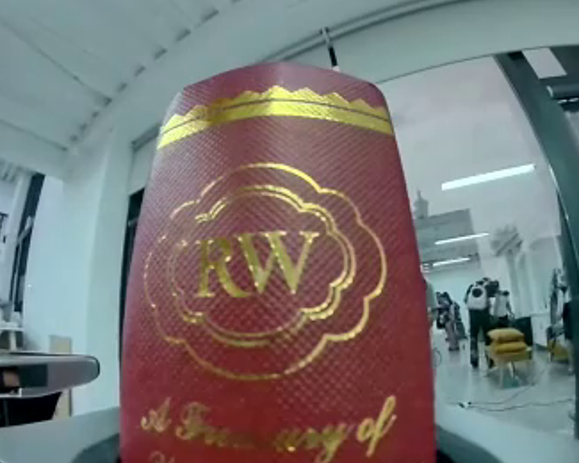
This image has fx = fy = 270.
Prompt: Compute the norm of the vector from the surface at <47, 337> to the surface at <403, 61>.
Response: About 368.4 cm, straight-line.

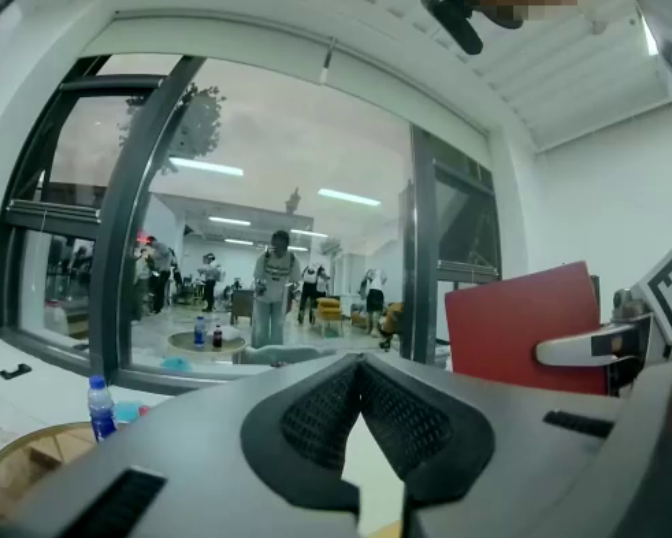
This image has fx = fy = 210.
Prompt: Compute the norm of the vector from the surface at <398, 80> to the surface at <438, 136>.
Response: About 60.0 cm, straight-line.

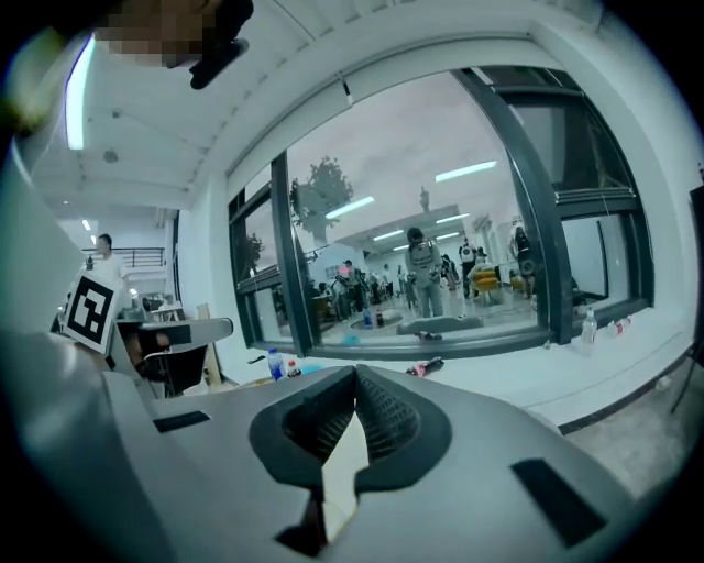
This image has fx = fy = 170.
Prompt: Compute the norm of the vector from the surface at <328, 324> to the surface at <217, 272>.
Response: About 146.9 cm, straight-line.

